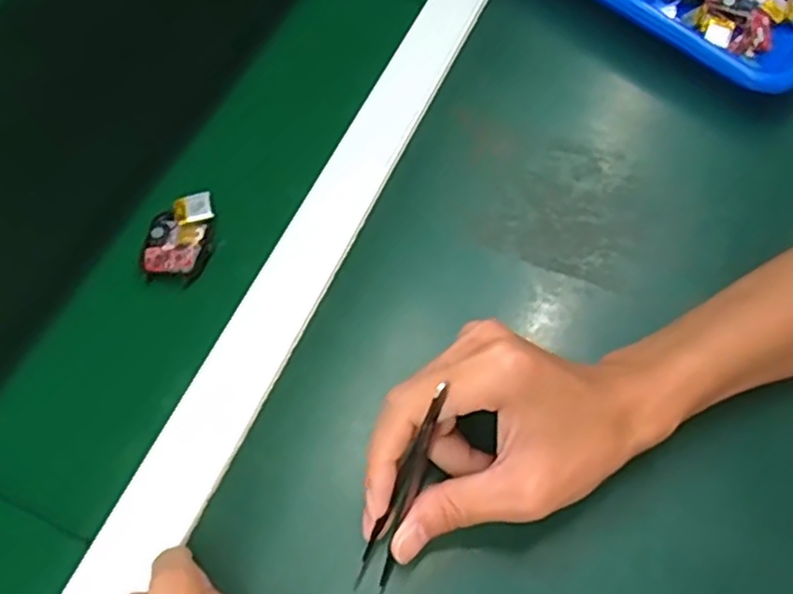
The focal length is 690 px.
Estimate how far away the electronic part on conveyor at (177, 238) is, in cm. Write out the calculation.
Endpoints: (187, 194), (187, 285)
True size ~ 5.5 cm
Apparent size = 285 - 194 = 91 px
Distance from the camera = focal length * true size / apparent size = 690 * 5.5 / 91 = 41.7 cm
